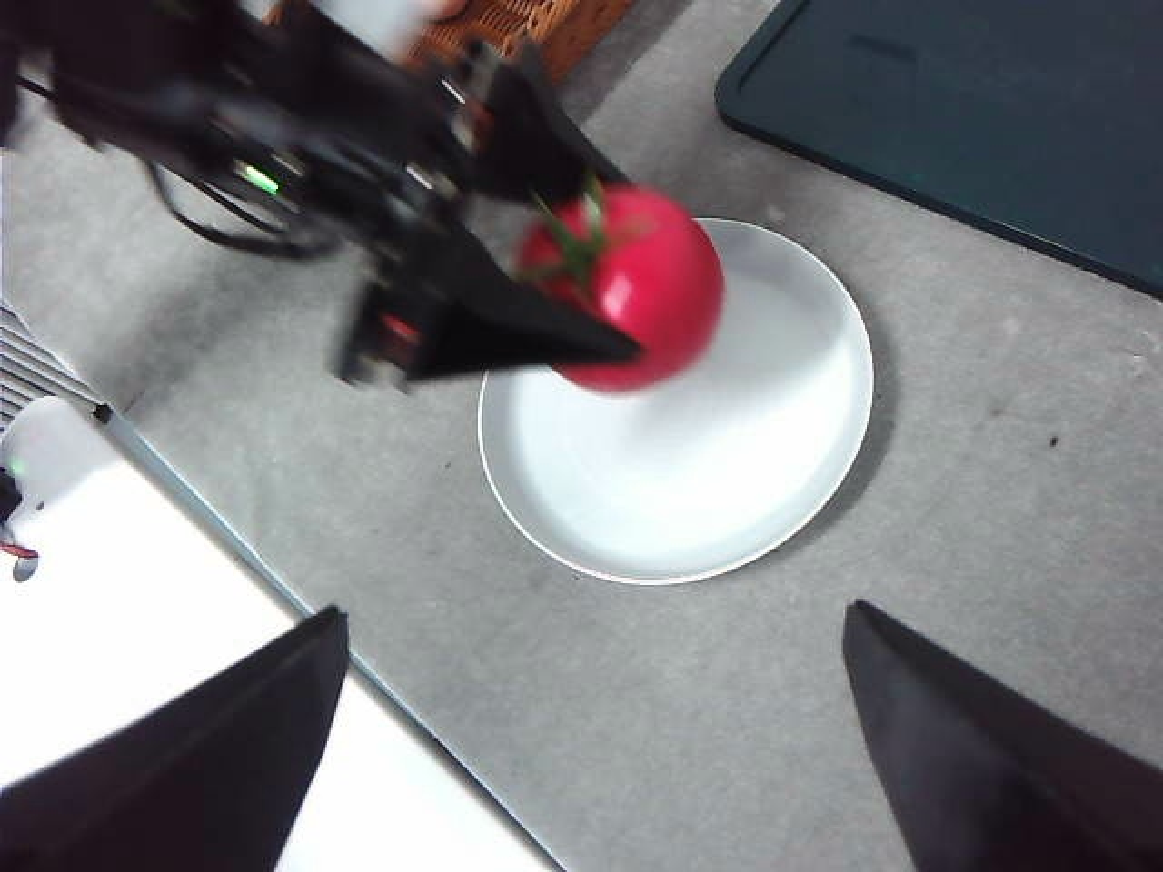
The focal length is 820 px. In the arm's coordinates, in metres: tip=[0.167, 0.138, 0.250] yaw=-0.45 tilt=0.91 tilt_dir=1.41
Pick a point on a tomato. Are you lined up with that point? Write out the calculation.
Tomato: pixel (624, 255)
Where the gripper would land if lowered straight down: (801, 775)
Offset right in the picture ~ -0.027 m
Offset up in the picture ~ 0.158 m
Picture right, in the arm's axes = (cos(yaw), sin(yaw)) = (cos(-0.45), sin(-0.45)) = (0.900, -0.435)
Picture up, in the arm's axes = (-sin(yaw), cos(yaw)) = (0.435, 0.900)
Move = offset right * picture right + offset up * picture up = -0.027 * (0.900, -0.435) + 0.158 * (0.435, 0.900) = (0.044, 0.154) m
Goal = tip + move = (0.167, 0.138) + (0.044, 0.154) = (0.211, 0.292) m
Distance to move = sqrt(0.044**2 + 0.154**2) = 0.160 m
Lined up (within 0.02 m)? 0.160 >= 0.02, so no
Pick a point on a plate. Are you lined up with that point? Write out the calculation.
Plate: pixel (673, 482)
Where the gripper would land if lowered straight down: (801, 775)
Offset right in the picture ~ -0.042 m
Offset up in the picture ~ 0.124 m
Picture right, in the arm's axes = (cos(yaw), sin(yaw)) = (cos(-0.45), sin(-0.45)) = (0.900, -0.435)
Picture up, in the arm's axes = (-sin(yaw), cos(yaw)) = (0.435, 0.900)
Move = offset right * picture right + offset up * picture up = -0.042 * (0.900, -0.435) + 0.124 * (0.435, 0.900) = (0.016, 0.130) m
Goal = tip + move = (0.167, 0.138) + (0.016, 0.130) = (0.183, 0.268) m
Distance to move = sqrt(0.016**2 + 0.130**2) = 0.131 m
Lined up (within 0.02 m)? 0.131 >= 0.02, so no
